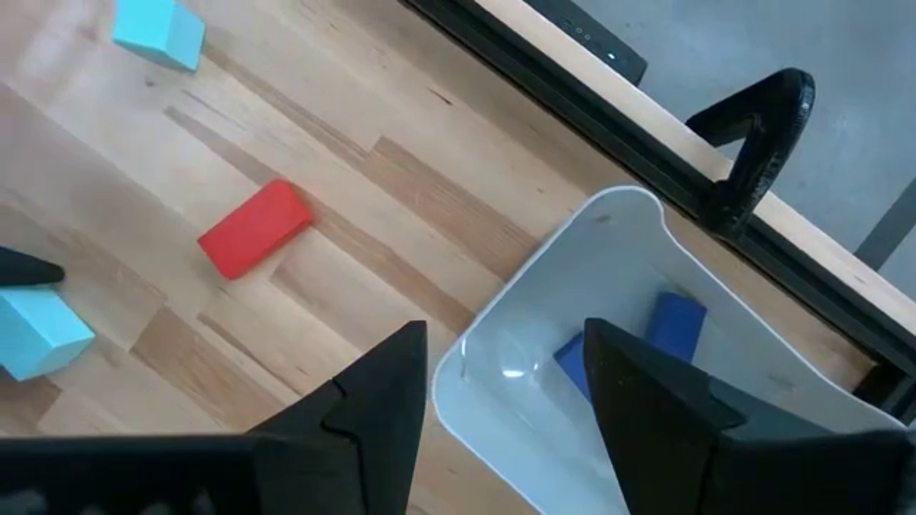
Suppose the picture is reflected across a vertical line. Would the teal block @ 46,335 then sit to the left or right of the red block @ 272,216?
right
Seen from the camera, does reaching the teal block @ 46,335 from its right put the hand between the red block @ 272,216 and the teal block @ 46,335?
yes
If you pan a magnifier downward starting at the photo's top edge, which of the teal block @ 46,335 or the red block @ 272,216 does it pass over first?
the red block
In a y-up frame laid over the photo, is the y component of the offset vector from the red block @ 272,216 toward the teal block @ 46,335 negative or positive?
negative
